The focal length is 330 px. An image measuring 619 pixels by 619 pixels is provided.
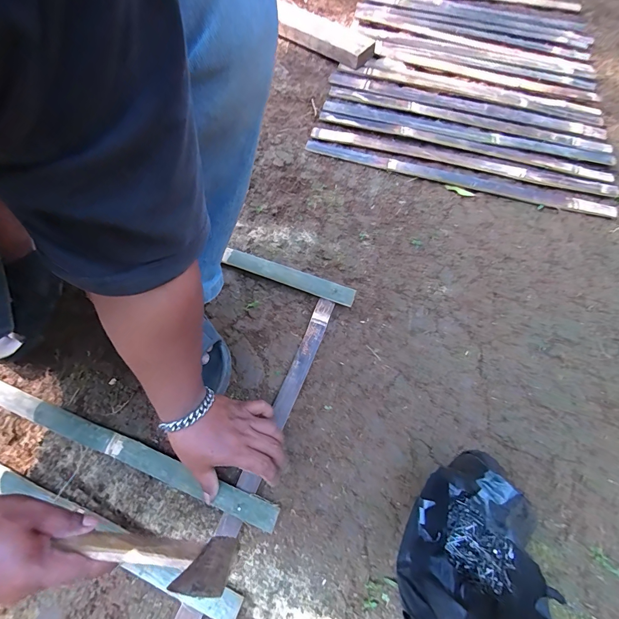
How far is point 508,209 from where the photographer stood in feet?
2.210

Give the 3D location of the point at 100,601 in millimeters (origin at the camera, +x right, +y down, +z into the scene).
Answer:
(-250, 349, 391)

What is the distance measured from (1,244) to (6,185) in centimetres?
39.9

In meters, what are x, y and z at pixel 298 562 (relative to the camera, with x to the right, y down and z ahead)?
(-0.014, 0.319, 0.417)

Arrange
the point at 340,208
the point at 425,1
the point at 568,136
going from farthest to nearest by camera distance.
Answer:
the point at 425,1 → the point at 568,136 → the point at 340,208

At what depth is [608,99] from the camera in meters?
0.824

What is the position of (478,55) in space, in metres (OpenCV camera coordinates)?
(0.447, -0.674, 0.864)

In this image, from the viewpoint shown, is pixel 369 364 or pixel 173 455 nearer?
pixel 173 455

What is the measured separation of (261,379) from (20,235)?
392 millimetres

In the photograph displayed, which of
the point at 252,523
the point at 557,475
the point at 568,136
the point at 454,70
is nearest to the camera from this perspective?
the point at 252,523

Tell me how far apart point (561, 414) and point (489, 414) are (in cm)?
11.6

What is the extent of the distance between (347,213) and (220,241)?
34.1cm

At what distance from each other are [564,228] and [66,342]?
3.064ft

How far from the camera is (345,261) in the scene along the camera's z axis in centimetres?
60.7

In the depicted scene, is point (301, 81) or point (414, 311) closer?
point (414, 311)

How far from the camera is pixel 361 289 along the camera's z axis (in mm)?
586

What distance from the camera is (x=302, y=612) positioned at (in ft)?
1.305

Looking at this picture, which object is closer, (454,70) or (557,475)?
(557,475)

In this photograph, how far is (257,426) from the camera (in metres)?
0.419

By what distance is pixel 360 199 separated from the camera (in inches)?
26.38

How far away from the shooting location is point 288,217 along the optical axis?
0.639 m

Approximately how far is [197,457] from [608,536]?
1.824 ft

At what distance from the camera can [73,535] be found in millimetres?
325
